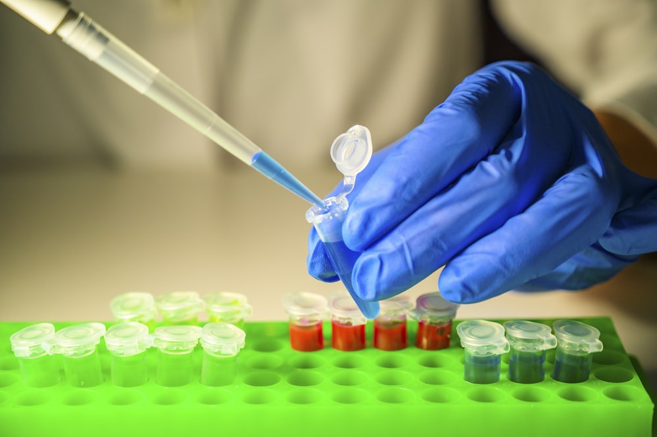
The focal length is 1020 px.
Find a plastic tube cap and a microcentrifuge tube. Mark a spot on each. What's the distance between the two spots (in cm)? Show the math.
Plastic tube cap: at (76, 339), depth ≈ 30.0 cm
Microcentrifuge tube: at (337, 207), depth ≈ 29.8 cm
Offset in the image plane ≈ 8.6 cm
Depth offset = 30.0 - 29.8 = 0.2 cm
Total distance = sqrt(offset in the image plane^2 + depth offset^2) = sqrt(8.6^2 + 0.2^2) = 8.6 cm
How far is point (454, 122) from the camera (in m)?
0.302
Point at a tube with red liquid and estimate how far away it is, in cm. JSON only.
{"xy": [306, 320], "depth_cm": 32.7}
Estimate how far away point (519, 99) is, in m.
0.335
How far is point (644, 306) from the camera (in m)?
0.411
